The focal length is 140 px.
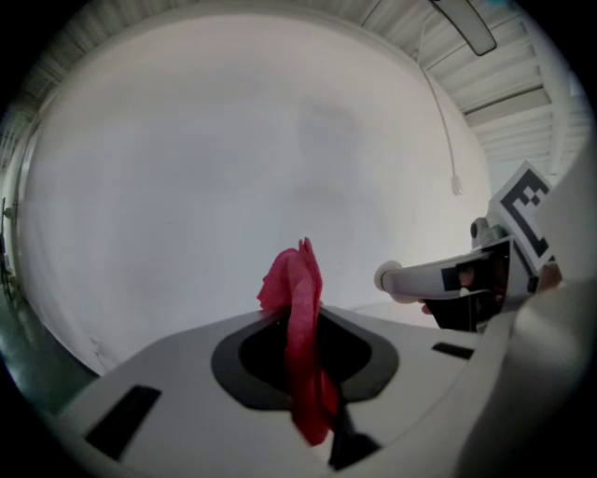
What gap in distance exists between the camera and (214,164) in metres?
0.28

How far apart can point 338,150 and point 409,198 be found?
31.5cm

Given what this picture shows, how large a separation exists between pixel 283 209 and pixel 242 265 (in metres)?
0.16

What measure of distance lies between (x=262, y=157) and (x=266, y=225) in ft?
0.54

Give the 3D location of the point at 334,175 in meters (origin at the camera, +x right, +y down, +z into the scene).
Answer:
(0.092, -0.168, 0.347)

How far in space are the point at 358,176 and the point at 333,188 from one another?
0.09m

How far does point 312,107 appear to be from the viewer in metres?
0.32

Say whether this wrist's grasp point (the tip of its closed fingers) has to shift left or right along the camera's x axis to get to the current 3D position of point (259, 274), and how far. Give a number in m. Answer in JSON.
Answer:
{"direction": "left", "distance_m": 0.102}

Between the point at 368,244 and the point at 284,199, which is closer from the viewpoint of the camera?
the point at 284,199

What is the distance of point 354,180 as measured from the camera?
1.188ft

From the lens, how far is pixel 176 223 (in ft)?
0.88

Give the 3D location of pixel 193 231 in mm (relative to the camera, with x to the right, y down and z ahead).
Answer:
(-243, -16, 278)

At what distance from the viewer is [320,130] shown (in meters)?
0.33

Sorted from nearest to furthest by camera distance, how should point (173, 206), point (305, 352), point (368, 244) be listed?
point (305, 352)
point (173, 206)
point (368, 244)

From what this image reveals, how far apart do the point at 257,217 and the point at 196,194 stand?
0.15 m

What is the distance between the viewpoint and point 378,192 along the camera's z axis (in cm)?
38.6

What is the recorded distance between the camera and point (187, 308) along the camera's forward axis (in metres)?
0.28

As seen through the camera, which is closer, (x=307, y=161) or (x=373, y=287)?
(x=307, y=161)

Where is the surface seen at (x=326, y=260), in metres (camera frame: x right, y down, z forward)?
(0.068, 0.057, 0.358)

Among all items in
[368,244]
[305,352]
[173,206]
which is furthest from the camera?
[368,244]

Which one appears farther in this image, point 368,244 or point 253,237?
point 368,244

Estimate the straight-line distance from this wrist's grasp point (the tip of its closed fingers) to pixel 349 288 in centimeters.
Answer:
31.5

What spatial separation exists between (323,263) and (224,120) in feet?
1.47

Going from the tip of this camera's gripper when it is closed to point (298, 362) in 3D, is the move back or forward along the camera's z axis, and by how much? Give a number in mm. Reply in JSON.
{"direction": "back", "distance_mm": 22}

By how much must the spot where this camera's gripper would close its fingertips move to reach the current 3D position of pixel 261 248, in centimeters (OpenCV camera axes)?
(-9.5, -3.0, 20.8)

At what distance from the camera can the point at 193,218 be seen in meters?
0.28

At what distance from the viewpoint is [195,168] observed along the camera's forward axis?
0.27 metres
